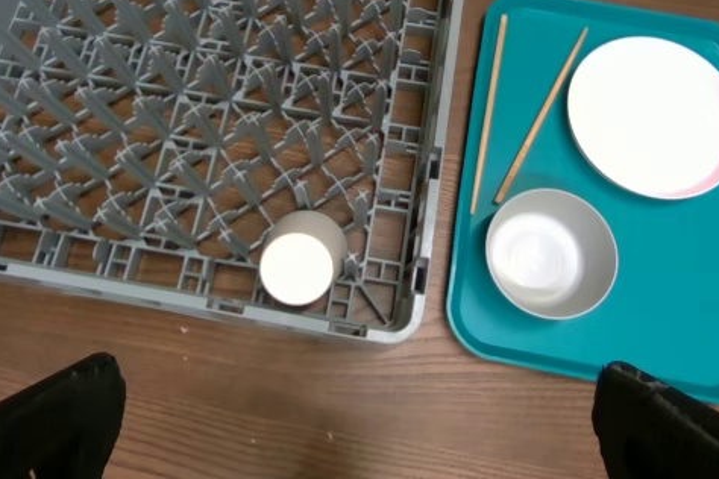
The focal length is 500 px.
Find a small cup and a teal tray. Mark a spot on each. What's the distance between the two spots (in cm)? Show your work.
Small cup: at (549, 246), depth ≈ 48.7 cm
Teal tray: at (678, 320), depth ≈ 47.8 cm
Difference in the image plane ≈ 14.3 cm
Depth difference = 48.7 − 47.8 = 0.9 cm
Distance = √(difference in the image plane² + depth difference²) = √(14.3² + 0.9²) = 14.3 cm
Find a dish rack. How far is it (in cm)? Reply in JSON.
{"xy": [185, 87], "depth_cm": 51.4}
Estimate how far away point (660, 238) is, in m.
0.50
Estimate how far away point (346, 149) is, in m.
0.51
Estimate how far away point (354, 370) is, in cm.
45.9
